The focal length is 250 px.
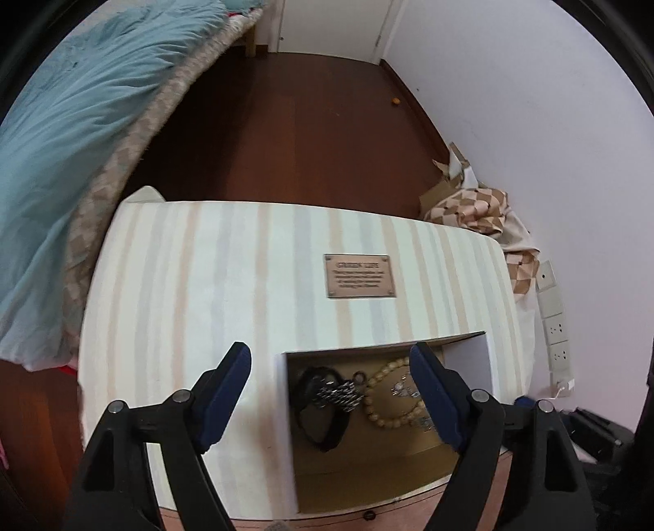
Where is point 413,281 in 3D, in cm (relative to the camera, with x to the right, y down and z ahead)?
(9.6, 0.5, 27.3)

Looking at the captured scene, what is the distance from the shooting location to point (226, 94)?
3.371 feet

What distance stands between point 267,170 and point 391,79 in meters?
1.44

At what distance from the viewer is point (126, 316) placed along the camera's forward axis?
0.20 metres

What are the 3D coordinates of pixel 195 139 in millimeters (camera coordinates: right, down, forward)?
(-583, -600, 862)

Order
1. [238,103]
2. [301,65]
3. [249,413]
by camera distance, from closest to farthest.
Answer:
1. [249,413]
2. [238,103]
3. [301,65]

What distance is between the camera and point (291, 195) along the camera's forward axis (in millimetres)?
840

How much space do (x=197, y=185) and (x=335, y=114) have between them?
77.3 centimetres

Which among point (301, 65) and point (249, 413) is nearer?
point (249, 413)

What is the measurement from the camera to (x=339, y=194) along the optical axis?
884 mm

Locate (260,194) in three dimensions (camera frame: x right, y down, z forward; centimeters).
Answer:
(-23.9, -29.0, 81.9)

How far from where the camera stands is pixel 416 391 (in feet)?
0.74

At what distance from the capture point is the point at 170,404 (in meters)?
0.07

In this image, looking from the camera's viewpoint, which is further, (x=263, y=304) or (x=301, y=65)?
(x=301, y=65)

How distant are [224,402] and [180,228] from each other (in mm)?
229

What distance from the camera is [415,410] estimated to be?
0.705 feet

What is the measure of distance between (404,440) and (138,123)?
2.068 ft

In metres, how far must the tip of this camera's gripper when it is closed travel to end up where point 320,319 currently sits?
0.11

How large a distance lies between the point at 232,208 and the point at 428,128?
135.7 centimetres

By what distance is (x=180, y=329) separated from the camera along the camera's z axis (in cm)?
20.6

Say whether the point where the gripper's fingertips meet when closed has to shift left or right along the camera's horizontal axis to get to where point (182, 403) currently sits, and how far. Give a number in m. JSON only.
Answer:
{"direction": "left", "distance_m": 0.049}

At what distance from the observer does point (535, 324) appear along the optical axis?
0.61 metres

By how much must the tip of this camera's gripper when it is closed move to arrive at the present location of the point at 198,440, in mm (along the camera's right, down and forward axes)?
(-39, 15, -74)

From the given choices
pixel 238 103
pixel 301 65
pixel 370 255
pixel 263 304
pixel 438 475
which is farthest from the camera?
pixel 301 65

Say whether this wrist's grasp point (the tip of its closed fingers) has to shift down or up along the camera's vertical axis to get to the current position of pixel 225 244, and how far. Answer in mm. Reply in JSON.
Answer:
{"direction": "up", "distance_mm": 69}

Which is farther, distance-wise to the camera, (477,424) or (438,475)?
(438,475)

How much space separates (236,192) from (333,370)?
30.83 inches
